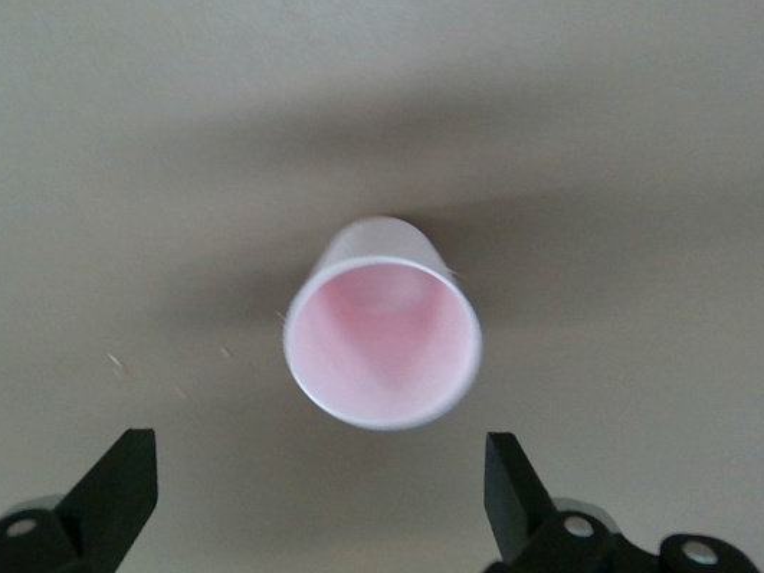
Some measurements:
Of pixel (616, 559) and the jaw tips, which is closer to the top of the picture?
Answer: the jaw tips
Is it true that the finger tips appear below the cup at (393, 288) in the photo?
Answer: yes
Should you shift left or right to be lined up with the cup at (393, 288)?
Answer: right
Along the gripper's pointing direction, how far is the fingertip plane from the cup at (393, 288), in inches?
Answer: 5.4 in
